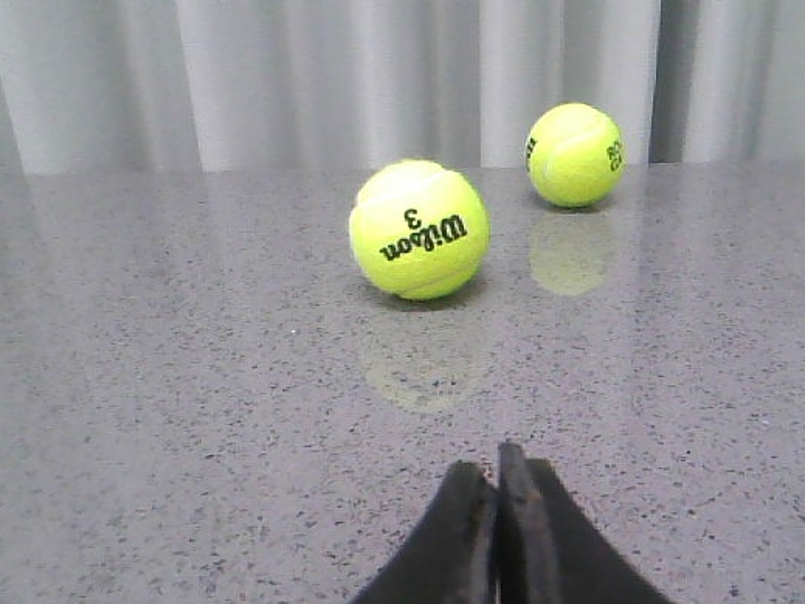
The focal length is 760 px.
Input: distance camera the ball
(Unit: centimeters) Round it.
Output: 35 cm.
Input: width of the ball (centimeters)? Round it.
Output: 7 cm.
